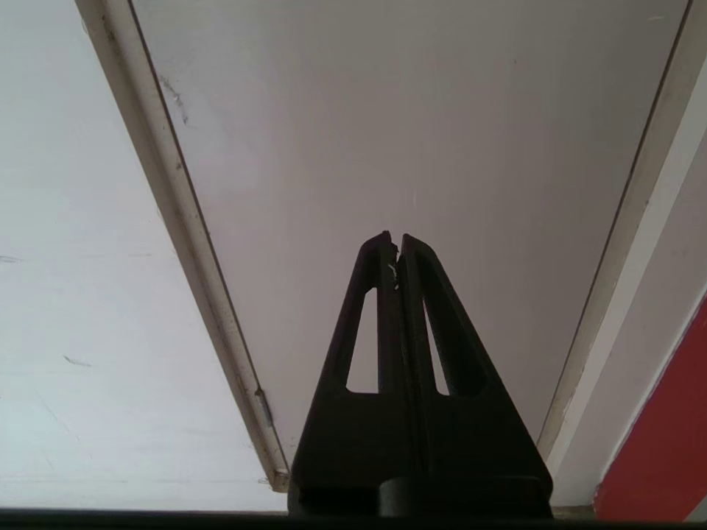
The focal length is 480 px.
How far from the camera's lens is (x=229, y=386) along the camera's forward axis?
0.76 meters

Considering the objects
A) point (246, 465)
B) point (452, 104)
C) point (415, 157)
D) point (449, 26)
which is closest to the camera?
point (449, 26)

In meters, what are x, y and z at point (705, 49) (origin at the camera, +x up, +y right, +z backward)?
(0.203, 0.332, -0.448)

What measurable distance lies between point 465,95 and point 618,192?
223 millimetres

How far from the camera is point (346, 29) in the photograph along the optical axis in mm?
446

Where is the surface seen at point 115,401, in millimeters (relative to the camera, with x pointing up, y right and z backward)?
(-230, -399, -804)

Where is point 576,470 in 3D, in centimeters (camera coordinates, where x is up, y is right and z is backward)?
(-39.0, 42.5, -89.8)

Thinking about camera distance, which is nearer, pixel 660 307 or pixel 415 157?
pixel 415 157

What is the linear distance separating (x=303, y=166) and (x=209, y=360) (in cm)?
35.1

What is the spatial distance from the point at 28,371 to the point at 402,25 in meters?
0.75

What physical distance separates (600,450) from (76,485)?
1063mm

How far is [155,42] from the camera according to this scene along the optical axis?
0.46 metres

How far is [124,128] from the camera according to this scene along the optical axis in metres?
0.48

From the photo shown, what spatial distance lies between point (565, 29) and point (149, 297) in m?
0.57

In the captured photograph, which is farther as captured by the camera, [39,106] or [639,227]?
[639,227]

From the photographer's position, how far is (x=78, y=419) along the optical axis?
0.85m

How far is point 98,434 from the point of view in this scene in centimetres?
88.0

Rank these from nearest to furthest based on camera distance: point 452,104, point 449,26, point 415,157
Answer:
point 449,26 → point 452,104 → point 415,157

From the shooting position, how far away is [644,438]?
0.75 metres

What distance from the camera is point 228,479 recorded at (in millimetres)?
977

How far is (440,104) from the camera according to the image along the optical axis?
48.9cm

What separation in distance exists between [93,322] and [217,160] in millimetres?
320

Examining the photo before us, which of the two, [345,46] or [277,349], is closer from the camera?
[345,46]
